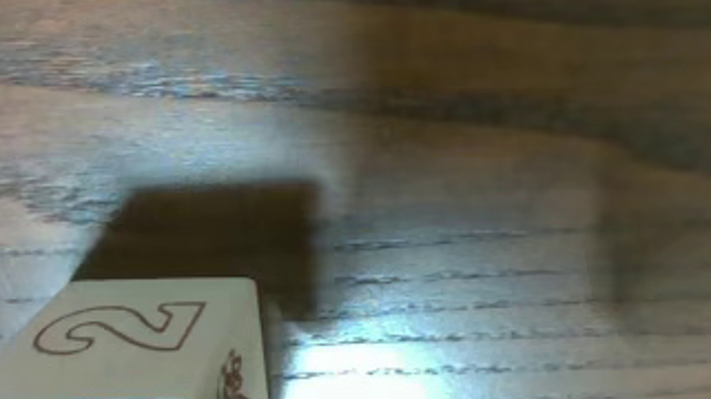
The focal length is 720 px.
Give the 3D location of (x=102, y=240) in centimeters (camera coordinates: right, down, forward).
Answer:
(-3.7, 0.6, 11.0)

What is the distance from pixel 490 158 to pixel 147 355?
52mm

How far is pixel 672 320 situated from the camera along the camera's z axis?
10.6 cm

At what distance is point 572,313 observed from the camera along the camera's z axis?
4.20 inches

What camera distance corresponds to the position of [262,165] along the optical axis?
10.4 cm

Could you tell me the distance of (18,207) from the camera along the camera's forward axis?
0.361 ft

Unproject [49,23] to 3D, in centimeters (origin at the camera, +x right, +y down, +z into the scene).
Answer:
(-4.0, -2.3, 10.0)

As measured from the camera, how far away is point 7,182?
0.356 ft

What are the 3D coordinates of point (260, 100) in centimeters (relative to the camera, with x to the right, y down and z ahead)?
(-1.3, -1.3, 10.0)

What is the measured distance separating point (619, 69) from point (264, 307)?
0.204ft

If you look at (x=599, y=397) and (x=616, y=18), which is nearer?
(x=616, y=18)

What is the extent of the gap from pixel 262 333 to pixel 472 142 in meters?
0.04

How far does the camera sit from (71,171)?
10.7 centimetres

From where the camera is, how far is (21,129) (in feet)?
0.35

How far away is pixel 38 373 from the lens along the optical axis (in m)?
0.09

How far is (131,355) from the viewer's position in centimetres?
9.5

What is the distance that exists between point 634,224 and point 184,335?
6.4cm

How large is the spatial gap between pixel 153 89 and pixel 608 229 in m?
0.07

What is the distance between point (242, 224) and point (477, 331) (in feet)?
0.13
